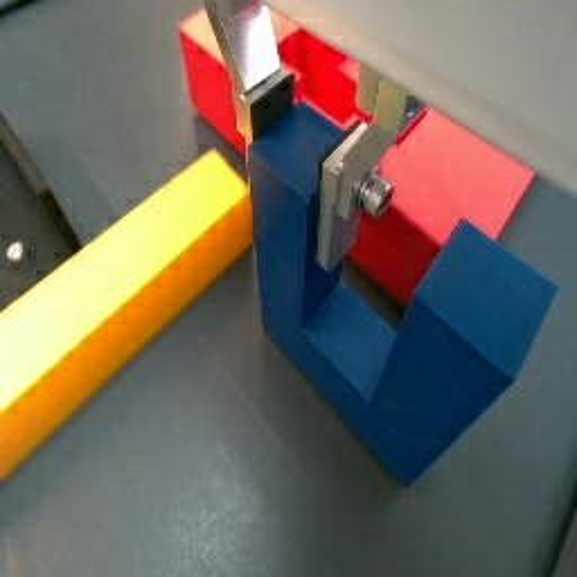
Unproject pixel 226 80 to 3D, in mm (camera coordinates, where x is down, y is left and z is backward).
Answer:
(-105, 37, -236)

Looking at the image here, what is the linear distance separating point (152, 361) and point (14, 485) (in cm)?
7.7

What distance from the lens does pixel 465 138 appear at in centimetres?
20.2

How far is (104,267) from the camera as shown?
7.24 inches

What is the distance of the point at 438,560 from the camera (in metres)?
0.163

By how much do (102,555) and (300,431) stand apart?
103mm

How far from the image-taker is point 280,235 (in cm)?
15.1

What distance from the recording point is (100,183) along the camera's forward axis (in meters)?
0.259

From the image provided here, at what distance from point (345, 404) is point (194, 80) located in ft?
0.688

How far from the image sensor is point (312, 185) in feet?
0.419

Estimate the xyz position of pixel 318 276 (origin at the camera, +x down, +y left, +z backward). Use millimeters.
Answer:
(-4, -18, -168)

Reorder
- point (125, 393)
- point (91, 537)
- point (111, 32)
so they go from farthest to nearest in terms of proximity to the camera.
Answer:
point (111, 32) > point (125, 393) > point (91, 537)

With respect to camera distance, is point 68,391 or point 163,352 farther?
point 163,352

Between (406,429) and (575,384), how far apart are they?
12.3cm

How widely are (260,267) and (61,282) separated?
4.02 inches

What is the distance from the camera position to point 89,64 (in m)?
0.321

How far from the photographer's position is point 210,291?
0.726 feet

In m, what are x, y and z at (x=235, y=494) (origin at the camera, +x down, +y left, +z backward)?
(0.077, 0.023, -0.174)

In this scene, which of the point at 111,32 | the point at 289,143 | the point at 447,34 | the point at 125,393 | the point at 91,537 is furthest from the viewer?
the point at 111,32

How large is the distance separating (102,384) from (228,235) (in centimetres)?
9.5

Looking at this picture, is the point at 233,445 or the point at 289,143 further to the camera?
the point at 233,445

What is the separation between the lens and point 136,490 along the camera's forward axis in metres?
0.173
